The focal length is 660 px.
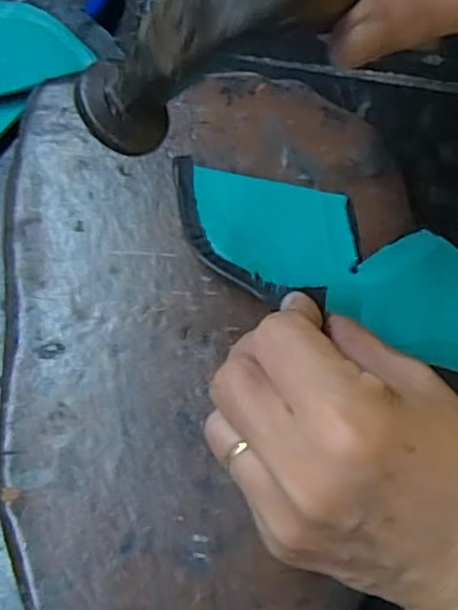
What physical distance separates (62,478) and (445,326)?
0.162 m

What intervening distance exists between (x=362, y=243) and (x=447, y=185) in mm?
67

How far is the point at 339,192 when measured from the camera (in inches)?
11.28

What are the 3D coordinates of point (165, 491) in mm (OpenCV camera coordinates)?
(-23, 70, 245)

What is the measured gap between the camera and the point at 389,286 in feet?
0.882

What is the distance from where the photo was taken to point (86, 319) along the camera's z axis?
0.273 metres

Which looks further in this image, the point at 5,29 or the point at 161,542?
the point at 5,29

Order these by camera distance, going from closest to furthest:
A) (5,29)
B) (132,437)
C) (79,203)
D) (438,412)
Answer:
1. (438,412)
2. (132,437)
3. (79,203)
4. (5,29)

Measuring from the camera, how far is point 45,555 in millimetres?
238

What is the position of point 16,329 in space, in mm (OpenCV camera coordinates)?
(-84, 10, 271)

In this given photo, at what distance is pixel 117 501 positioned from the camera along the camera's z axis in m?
0.245

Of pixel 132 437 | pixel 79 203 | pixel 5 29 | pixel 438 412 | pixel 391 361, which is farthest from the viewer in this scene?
pixel 5 29

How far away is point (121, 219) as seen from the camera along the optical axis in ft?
0.941

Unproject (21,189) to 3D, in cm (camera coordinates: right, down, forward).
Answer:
(-8.9, -4.9, 29.6)

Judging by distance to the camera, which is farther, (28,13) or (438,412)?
(28,13)

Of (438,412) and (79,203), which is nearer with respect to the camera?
(438,412)

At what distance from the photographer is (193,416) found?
10.06 inches

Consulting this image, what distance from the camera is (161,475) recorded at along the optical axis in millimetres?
248

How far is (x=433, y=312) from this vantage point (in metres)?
0.266

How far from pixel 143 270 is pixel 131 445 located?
73 mm

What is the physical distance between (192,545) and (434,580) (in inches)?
3.46

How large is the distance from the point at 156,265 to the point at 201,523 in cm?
10.6
